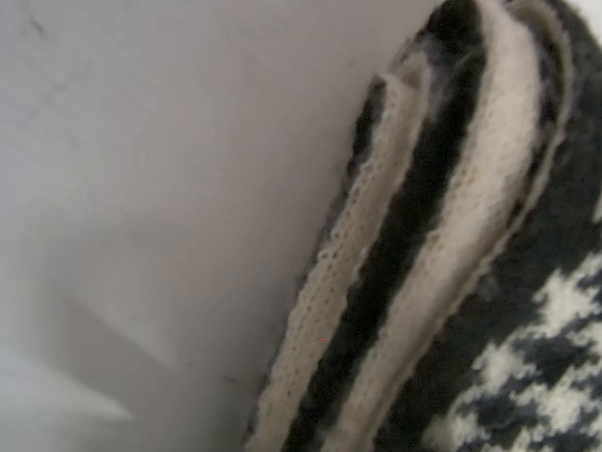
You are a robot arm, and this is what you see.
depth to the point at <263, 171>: 0.094 m
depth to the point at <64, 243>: 0.080 m
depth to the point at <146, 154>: 0.083 m
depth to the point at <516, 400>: 0.088 m
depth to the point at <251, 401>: 0.106 m
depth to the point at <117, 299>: 0.087 m
